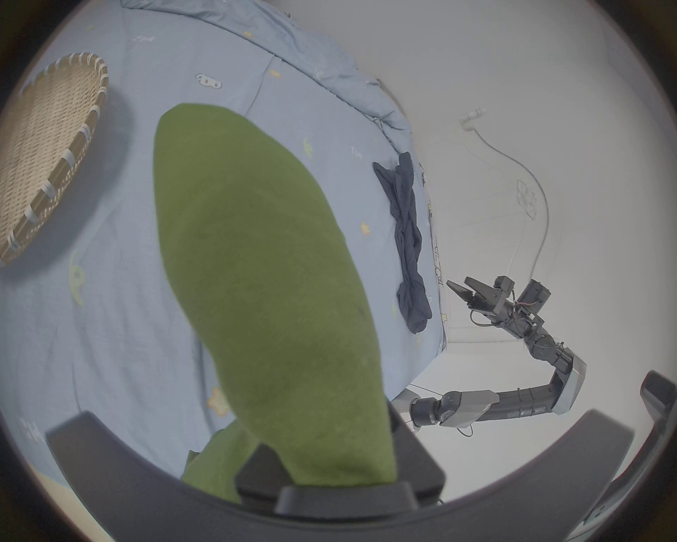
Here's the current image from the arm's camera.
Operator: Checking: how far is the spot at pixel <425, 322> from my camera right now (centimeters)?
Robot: 55.1 centimeters
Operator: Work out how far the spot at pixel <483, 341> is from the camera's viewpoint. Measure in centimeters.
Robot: 71.5 centimeters
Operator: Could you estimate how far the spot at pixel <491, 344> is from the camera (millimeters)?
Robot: 686 millimeters
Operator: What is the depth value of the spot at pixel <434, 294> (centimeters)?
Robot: 81.3 centimeters
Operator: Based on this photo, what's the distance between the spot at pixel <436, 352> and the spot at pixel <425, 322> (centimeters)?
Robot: 33.2 centimeters
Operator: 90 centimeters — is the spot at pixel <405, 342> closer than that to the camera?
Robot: yep
